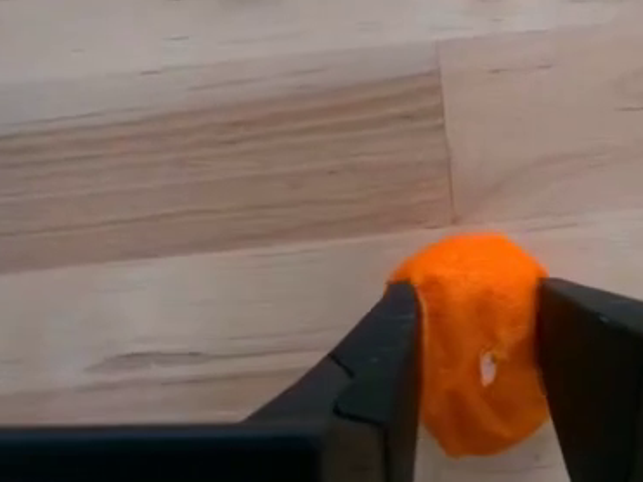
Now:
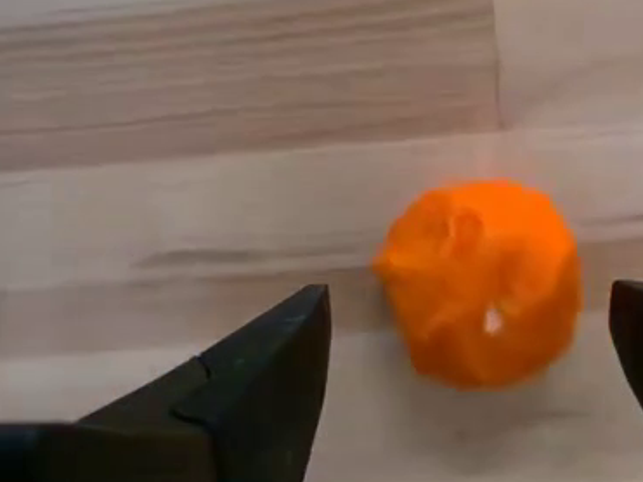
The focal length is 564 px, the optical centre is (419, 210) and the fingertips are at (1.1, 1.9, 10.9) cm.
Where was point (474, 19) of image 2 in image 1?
[425, 119]
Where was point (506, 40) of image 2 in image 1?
[457, 138]
